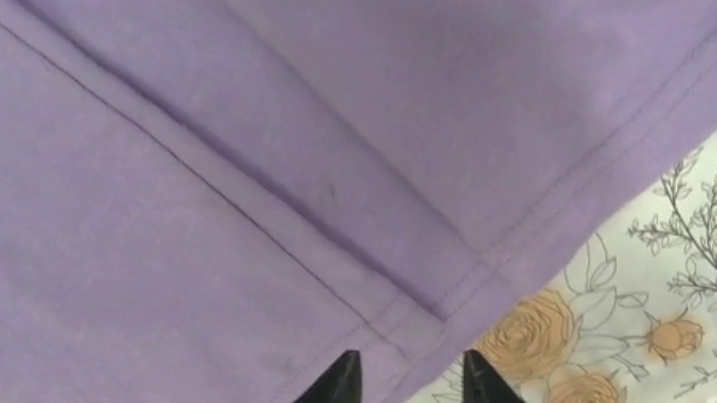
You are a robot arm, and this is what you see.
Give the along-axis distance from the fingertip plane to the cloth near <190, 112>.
5.8 centimetres
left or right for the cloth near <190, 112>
left
